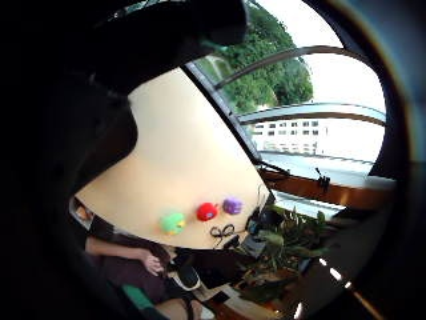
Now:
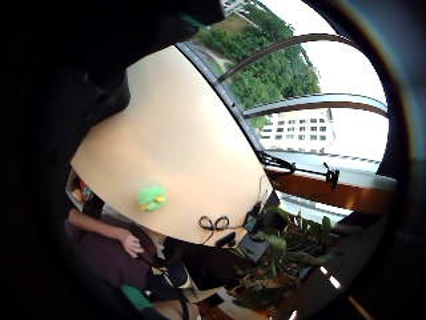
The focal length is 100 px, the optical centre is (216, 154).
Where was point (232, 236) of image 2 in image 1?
[236, 238]
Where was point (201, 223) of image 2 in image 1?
[212, 232]
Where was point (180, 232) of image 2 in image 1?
[194, 243]
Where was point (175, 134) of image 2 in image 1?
[187, 162]
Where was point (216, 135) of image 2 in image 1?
[222, 157]
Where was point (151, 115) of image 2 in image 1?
[162, 147]
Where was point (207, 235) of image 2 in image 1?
[216, 241]
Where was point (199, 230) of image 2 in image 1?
[210, 238]
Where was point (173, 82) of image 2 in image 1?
[180, 108]
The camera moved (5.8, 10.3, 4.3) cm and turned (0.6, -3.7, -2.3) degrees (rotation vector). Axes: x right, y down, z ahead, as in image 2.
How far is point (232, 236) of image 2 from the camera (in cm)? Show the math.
Match in image 1: (236, 238)
Lens distortion: too large to triangulate
Depth by eye ≈ 53.3 cm
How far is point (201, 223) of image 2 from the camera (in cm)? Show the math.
Match in image 1: (212, 232)
Lens distortion: too large to triangulate
Depth by eye ≈ 41.0 cm
